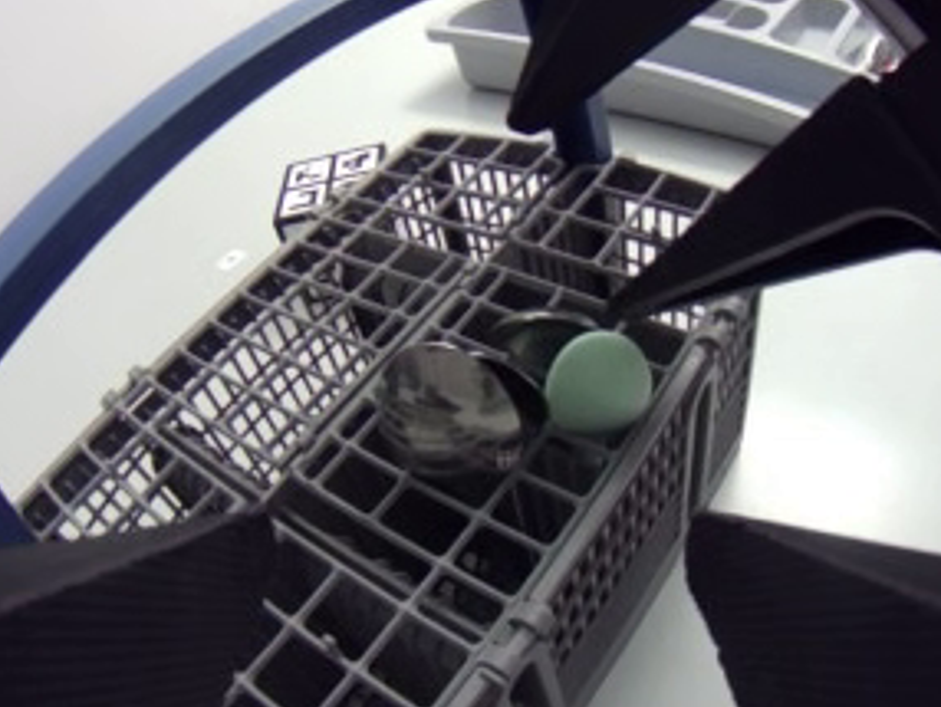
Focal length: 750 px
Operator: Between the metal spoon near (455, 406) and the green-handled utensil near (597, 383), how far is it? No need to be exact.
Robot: 3 centimeters
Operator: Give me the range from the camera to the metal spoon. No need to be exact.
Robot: 16 centimeters
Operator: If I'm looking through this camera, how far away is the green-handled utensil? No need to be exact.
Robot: 16 centimeters
